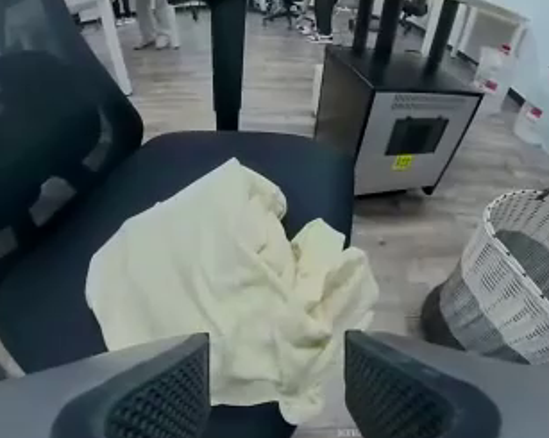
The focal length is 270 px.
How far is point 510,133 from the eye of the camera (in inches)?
64.87

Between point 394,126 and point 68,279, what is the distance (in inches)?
36.17

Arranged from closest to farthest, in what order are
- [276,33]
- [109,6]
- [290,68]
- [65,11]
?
1. [65,11]
2. [109,6]
3. [290,68]
4. [276,33]

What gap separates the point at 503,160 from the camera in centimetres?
140.4

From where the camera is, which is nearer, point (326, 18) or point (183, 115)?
point (183, 115)

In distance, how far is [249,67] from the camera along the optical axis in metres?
2.17

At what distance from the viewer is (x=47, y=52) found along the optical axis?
368 mm

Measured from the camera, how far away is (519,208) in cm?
59.1

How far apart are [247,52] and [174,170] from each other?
8.409 feet

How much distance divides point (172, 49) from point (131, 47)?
25.73 inches

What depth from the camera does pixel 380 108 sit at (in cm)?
73.6

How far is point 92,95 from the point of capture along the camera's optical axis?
0.46 meters

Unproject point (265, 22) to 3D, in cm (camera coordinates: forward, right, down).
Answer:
(338.5, -13.0, -290.6)

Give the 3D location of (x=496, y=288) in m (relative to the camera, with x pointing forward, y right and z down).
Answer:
(0.472, 0.470, 0.156)

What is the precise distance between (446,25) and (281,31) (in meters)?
2.60

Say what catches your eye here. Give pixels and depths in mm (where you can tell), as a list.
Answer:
- pale yellow garment [233, 276]
- black cabinet [408, 127]: 810 mm
- white wicker basket [515, 286]: 421 mm

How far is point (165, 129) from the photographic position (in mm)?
1507

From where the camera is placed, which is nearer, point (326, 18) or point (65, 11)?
point (65, 11)
